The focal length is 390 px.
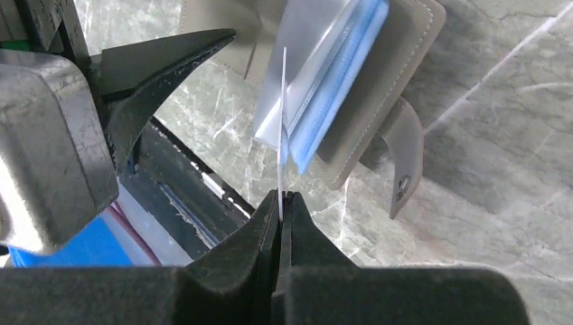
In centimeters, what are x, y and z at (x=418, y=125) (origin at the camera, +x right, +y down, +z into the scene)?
(6.2, -1.7, 18.1)

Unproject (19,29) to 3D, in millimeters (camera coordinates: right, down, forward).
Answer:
(-81, -40, 119)

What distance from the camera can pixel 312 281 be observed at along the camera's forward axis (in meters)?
0.03

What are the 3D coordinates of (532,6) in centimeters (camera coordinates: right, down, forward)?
(9.0, -5.6, 13.6)

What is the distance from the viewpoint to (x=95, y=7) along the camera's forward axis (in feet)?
1.28

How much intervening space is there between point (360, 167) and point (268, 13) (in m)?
0.10

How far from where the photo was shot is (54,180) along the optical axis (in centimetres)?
8.8

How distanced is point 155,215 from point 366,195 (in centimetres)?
29.4

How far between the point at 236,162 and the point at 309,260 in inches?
9.02

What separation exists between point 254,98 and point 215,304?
8.97 inches

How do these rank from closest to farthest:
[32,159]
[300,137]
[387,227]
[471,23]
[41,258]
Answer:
[32,159]
[471,23]
[300,137]
[387,227]
[41,258]

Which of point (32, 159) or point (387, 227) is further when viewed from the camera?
point (387, 227)

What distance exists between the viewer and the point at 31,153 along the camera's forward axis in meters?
0.08

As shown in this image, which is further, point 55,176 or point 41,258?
point 41,258

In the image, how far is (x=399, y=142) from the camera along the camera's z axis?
0.19 metres

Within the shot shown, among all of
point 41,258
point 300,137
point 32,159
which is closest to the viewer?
point 32,159

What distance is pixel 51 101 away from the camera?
0.275ft

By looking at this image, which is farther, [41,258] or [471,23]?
[41,258]

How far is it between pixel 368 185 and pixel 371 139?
0.101ft

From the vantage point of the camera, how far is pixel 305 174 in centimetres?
25.3

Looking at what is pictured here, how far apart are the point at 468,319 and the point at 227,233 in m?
0.33

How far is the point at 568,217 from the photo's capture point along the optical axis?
0.15 meters

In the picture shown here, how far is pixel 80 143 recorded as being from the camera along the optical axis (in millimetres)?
93
